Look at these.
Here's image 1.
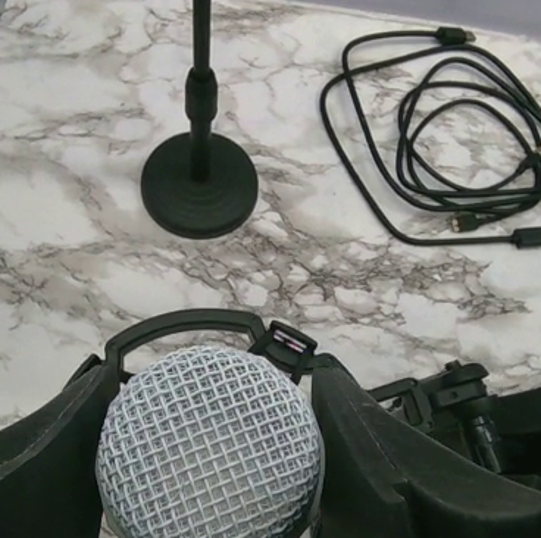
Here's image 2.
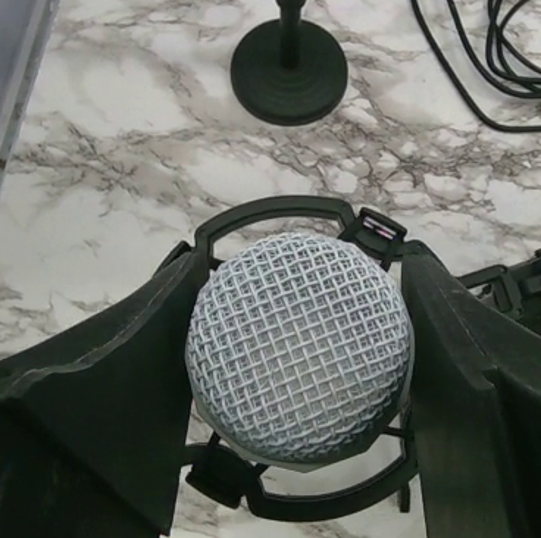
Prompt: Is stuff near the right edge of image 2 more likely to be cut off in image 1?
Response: no

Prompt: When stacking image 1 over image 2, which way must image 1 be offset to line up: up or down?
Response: up

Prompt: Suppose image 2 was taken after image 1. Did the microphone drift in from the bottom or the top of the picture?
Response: the bottom

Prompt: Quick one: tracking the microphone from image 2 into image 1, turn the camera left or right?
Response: left

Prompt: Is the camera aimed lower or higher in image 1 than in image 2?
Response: higher

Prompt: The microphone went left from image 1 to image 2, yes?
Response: no

